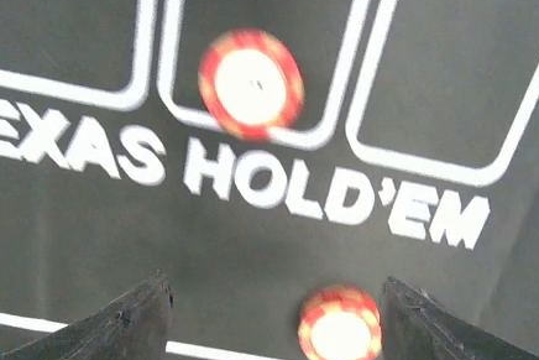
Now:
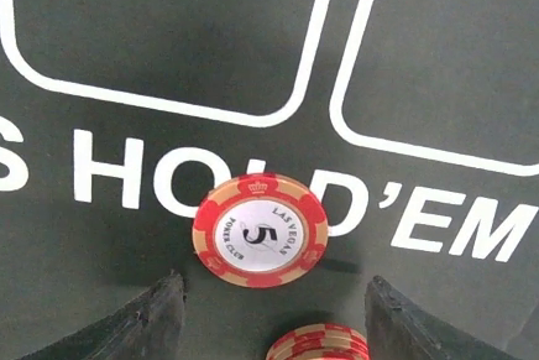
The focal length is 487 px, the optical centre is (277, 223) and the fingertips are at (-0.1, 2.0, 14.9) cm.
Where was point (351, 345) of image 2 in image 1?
[362, 302]
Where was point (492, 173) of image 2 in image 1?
[455, 181]
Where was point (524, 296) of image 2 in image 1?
[488, 277]
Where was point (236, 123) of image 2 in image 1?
[289, 141]
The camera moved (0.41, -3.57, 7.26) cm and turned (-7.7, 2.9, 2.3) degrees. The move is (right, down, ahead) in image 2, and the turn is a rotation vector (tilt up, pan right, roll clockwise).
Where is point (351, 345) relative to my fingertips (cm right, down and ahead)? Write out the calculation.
Same point in image 1: (362, 302)
Lens distortion: small
Without the rotation = (362, 302) rotated by (7.7, -2.9, -2.3) degrees = (338, 233)
Shift in y = 233 - 345 = -112 px
Pixels from centre = 233 - 223 = 10 px
Depth = (focal length * move down - pixels from centre * move ahead) / shift = (487 * (-3.57) - 10 * 7.26) / (-112) = (-1738.59 - 72.6) / (-112) = -1811.19 / (-112) = 16.2 cm
Right of the camera = (x - centre x) * depth / focal length = (351 - 277) * 16.2 / 487 = 2.5 cm
Down from the camera = (y - centre y) * depth / focal length = (345 - 223) * 16.2 / 487 = 4.1 cm
Offset = (right, down, depth) - fingertips = (2.5, 4.1, 16.2) - (-0.1, 2.0, 14.9) = (2.6, 2.1, 1.3) cm
Between the fingers? no
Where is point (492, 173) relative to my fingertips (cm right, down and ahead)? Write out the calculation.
Same point in image 1: (455, 181)
Lens distortion: small
Without the rotation = (455, 181) rotated by (7.7, -2.9, -2.3) degrees = (428, 108)
Shift in y = 108 - 173 = -65 px
Pixels from centre = 108 - 223 = -115 px
Depth = (focal length * move down - pixels from centre * move ahead) / shift = (487 * (-3.57) - (-115) * 7.26) / (-65) = (-1738.59 - (-834.9)) / (-65) = -903.69 / (-65) = 13.9 cm
Right of the camera = (x - centre x) * depth / focal length = (492 - 277) * 13.9 / 487 = 6.1 cm
Down from the camera = (y - centre y) * depth / focal length = (173 - 223) * 13.9 / 487 = -1.4 cm
Offset = (right, down, depth) - fingertips = (6.1, -1.4, 13.9) - (-0.1, 2.0, 14.9) = (6.2, -3.4, -1.0) cm
Between the fingers? no
